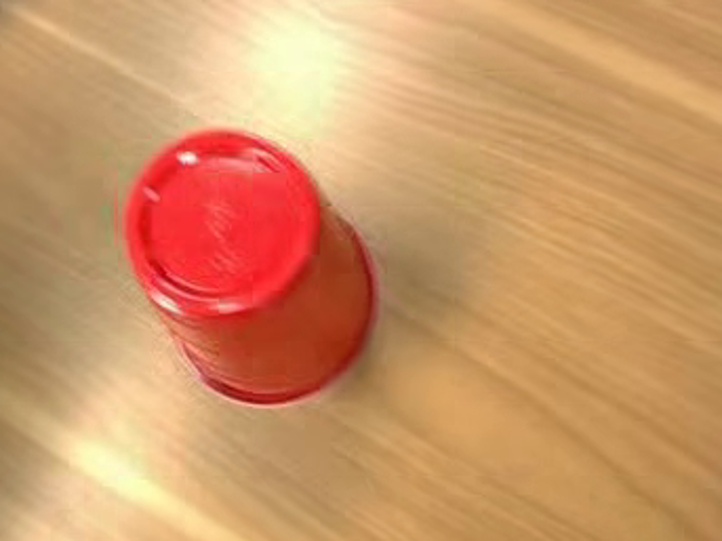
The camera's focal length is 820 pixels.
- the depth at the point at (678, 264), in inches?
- Around 14.2 in.
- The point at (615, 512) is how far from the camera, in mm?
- Around 338 mm.
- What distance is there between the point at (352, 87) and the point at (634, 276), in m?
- Around 0.153 m.
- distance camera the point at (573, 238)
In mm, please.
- Around 366 mm.
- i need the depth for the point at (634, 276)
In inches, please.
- Around 14.2 in.
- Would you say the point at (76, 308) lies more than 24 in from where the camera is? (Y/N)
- N.
